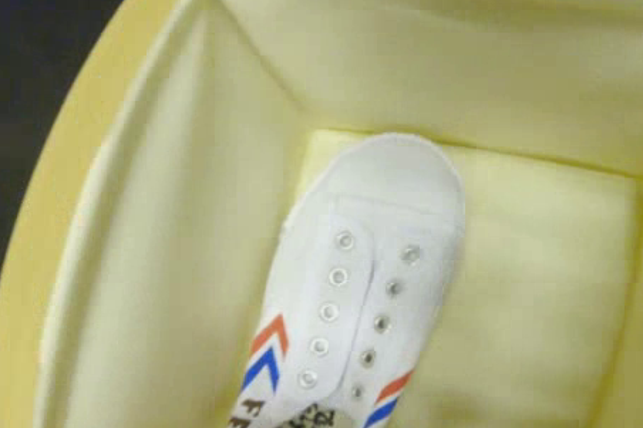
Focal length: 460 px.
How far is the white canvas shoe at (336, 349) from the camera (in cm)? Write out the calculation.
Physical size ≈ 7.9 cm
Opposite edges: (259, 323), (411, 374)
Size in the image = √((411 − 259)² + (374 − 323)²) = 160 px
Distance = focal length × physical size ÷ size in the image = 460 × 7.9 ÷ 160 = 22.7 cm
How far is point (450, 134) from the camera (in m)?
0.222
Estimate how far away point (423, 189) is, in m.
0.213
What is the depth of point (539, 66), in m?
0.137
